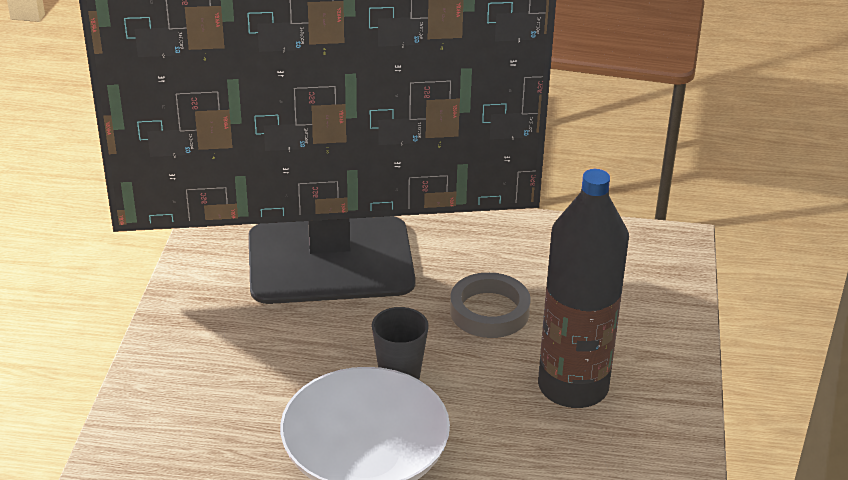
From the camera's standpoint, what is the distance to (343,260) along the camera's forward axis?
75.33 inches

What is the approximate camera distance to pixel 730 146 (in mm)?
3828

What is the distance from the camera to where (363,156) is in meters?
1.824

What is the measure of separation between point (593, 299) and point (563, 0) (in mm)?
2015

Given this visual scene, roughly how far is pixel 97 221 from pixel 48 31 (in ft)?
3.281

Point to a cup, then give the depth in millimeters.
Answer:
[400,339], 1735 millimeters

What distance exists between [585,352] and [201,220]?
1.788 feet

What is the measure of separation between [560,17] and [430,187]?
1668mm

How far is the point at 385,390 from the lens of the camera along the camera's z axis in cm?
168.9

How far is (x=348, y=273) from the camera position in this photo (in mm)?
1891

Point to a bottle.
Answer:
[583, 296]

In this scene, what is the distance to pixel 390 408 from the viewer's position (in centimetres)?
168.4

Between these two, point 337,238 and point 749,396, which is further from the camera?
point 749,396

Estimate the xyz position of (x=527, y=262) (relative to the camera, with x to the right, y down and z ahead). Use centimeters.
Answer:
(14.1, 3.1, 193.3)

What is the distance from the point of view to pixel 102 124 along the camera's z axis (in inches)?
68.92

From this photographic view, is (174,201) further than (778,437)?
No

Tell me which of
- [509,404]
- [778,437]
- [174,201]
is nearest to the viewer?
[509,404]

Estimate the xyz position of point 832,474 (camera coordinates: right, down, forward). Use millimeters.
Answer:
(582, 334, 2013)

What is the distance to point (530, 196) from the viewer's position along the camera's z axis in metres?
1.895
